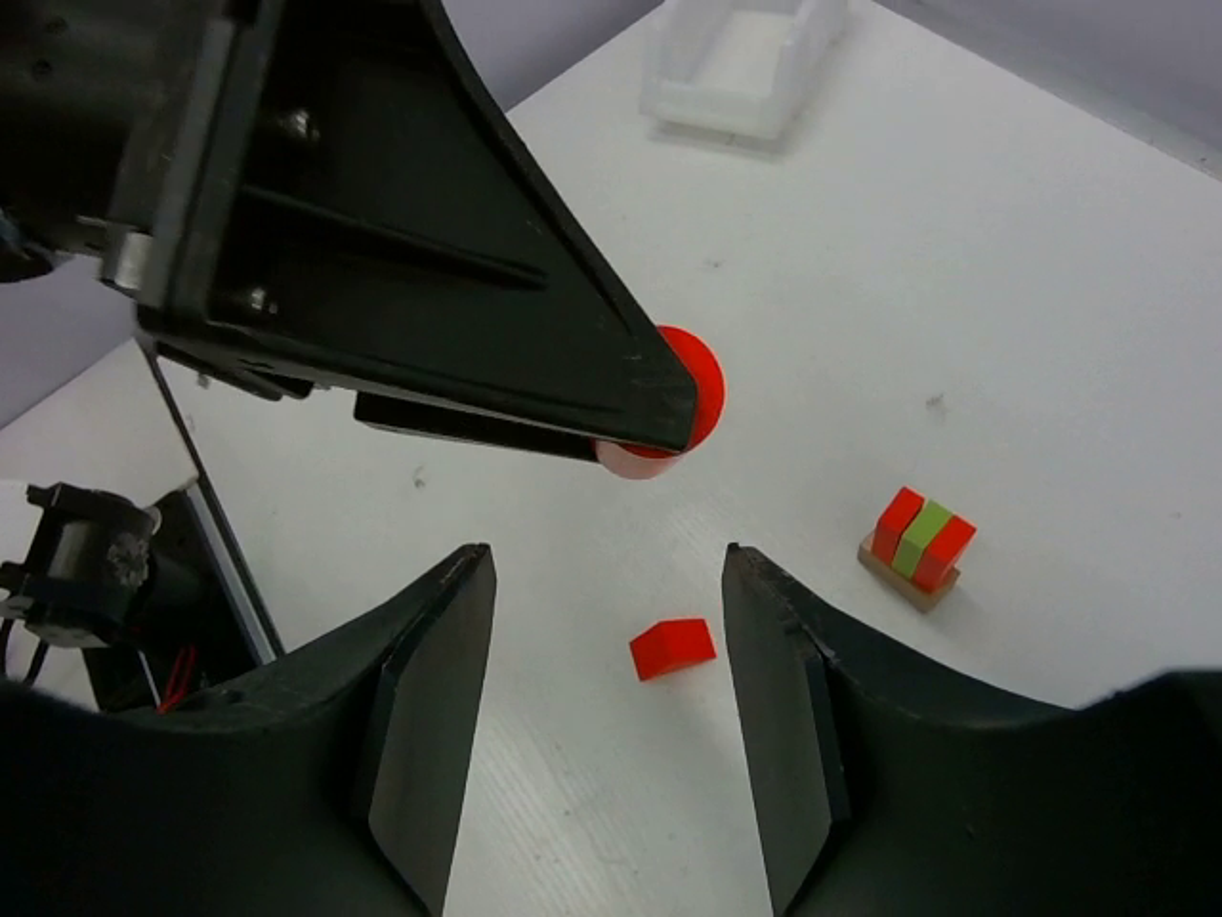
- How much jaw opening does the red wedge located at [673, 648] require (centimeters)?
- 2.7 cm
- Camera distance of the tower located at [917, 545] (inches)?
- 14.6 in
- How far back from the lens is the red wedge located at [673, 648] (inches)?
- 16.8 in
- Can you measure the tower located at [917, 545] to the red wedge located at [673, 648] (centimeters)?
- 14.5 cm
